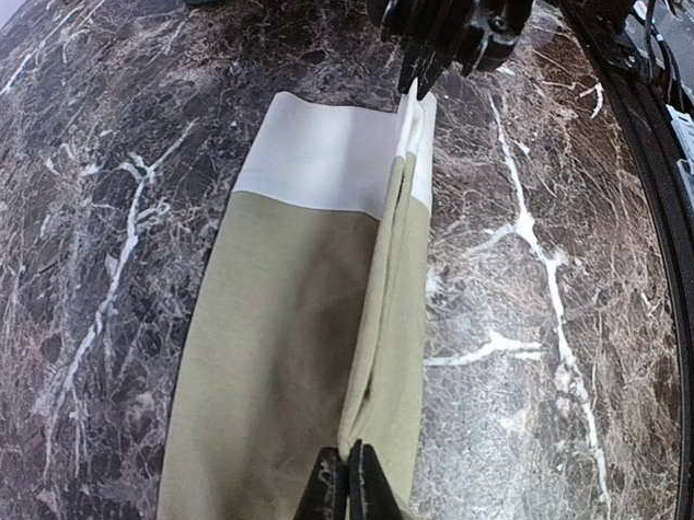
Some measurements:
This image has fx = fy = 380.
point (239, 342) vs point (570, 30) farther: Point (570, 30)
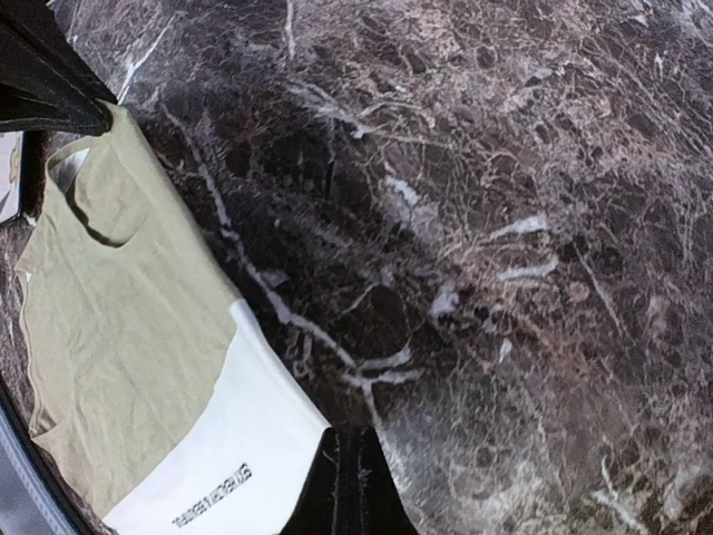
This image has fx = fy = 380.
point (244, 147) vs point (103, 385) farther: Point (103, 385)
